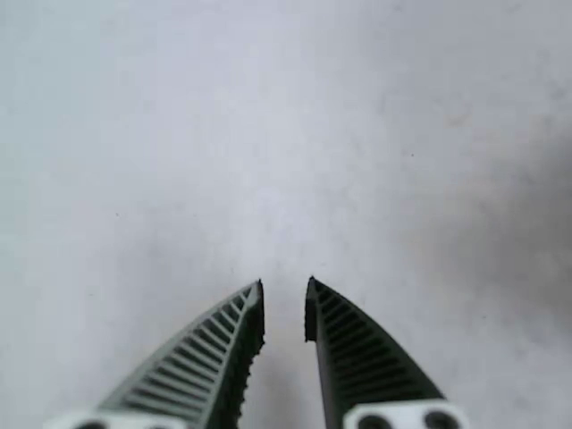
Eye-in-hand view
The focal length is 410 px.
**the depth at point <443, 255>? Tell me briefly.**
Roughly 5.3 in from the viewpoint.

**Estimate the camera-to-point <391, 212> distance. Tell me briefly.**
Close to 5.6 in.

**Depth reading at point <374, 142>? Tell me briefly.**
That's 6.0 in.

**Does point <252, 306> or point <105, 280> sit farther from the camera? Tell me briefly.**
Looks like point <105, 280>.

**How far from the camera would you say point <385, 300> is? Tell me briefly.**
Looks like 5.3 in.

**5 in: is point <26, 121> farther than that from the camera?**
yes

